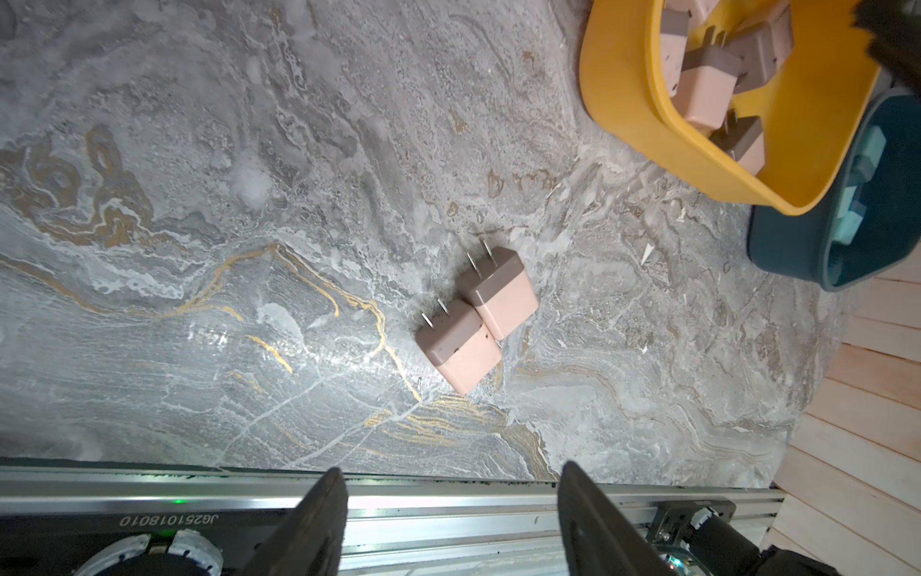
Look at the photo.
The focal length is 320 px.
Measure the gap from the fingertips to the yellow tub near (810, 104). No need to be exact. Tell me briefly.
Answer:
roughly 385 millimeters
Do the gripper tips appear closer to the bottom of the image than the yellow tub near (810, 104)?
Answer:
Yes.
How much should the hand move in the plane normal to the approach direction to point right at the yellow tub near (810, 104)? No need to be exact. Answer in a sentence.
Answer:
Go 289 millimeters right and 99 millimeters up.
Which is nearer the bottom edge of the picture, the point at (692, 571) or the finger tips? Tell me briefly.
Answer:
The point at (692, 571) is nearer the bottom of the picture than the finger tips.
